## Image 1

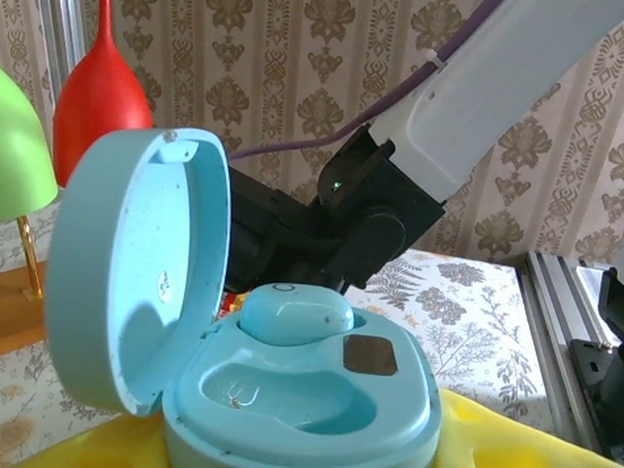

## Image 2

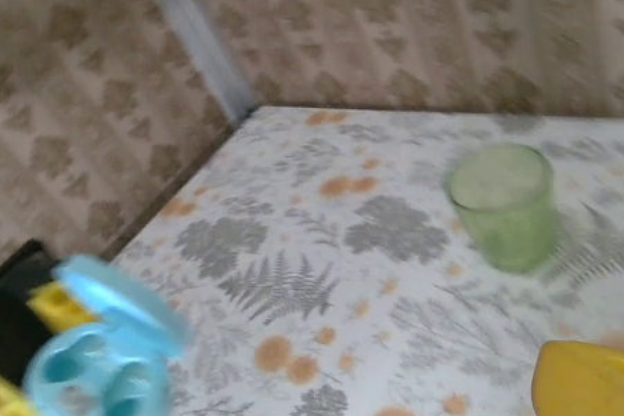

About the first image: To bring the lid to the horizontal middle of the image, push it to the right.
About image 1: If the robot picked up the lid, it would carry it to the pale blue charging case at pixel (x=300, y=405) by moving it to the right in the frame.
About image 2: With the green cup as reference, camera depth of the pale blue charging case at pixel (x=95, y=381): closer.
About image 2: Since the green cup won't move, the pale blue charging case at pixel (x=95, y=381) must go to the right in the image to meet it.
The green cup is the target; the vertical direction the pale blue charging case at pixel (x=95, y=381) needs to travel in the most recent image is up.
